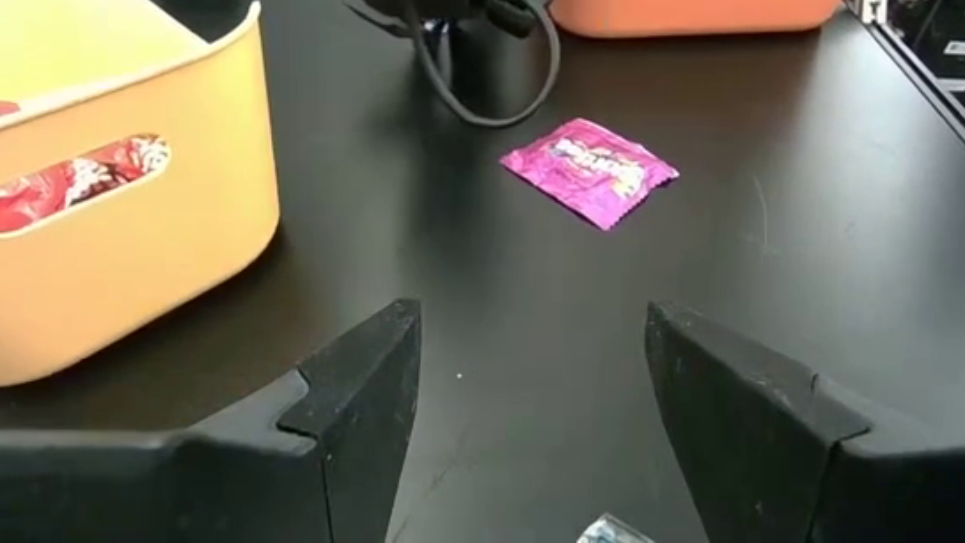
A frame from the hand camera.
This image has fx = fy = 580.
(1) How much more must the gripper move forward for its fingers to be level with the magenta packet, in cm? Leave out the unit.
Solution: 23.9
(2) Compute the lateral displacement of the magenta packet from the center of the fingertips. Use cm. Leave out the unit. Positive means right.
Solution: 5.5
